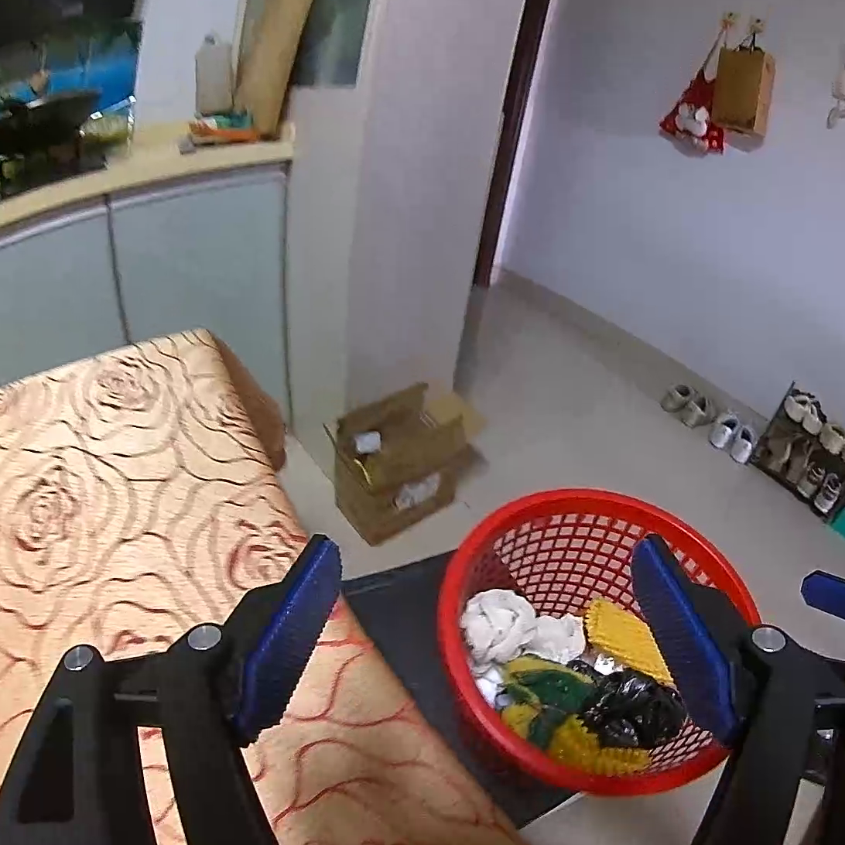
Q: relative to the camera, is the cardboard box at x=398, y=458 farther or closer than the crumpled black bag at x=631, y=709? Return JSON.
A: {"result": "farther"}
Q: To bring the crumpled black bag at x=631, y=709 to the cardboard box at x=398, y=458, is the motion to the right or to the left in the image? Return JSON.
A: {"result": "left"}
Q: Is the cardboard box at x=398, y=458 too wide to be grasped by fingers that can open only to 0.7 m? Return JSON.
A: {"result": false}
